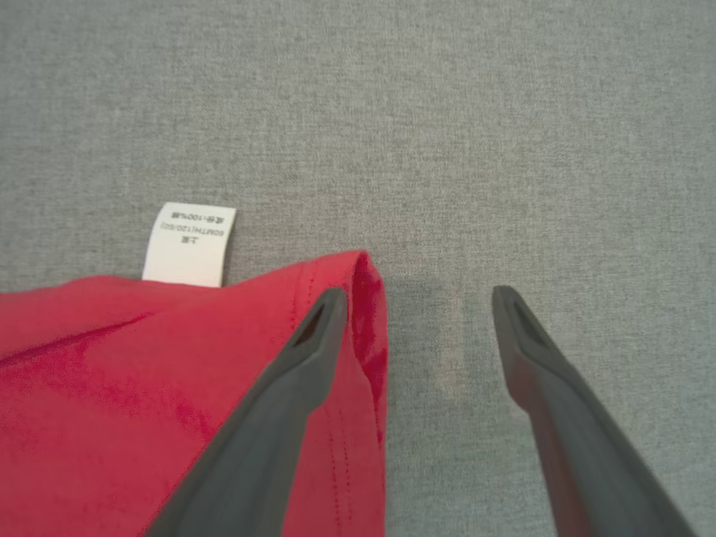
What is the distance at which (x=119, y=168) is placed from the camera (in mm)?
147

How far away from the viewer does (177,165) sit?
14.8 cm

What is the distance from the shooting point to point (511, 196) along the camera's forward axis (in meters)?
0.149

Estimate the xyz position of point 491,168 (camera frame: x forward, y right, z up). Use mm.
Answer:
(150, 57, 42)

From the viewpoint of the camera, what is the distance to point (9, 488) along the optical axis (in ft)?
0.443

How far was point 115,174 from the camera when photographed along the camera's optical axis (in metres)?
0.147

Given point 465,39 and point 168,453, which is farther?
point 465,39

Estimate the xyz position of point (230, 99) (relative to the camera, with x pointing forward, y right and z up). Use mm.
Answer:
(151, -50, 67)

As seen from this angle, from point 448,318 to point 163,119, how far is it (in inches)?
5.33

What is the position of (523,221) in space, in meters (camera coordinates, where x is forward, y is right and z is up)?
(0.149, 0.070, 0.020)

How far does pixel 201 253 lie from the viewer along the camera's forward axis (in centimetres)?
14.1

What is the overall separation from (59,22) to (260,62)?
0.083 metres

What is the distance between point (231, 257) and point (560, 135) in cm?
14.8

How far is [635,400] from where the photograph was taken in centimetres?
14.4

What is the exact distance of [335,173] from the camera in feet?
0.486

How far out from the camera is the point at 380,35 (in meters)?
0.157

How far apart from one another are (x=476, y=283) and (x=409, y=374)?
45 mm

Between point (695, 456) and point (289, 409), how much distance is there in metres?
0.188

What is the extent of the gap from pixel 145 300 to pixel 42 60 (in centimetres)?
11.1
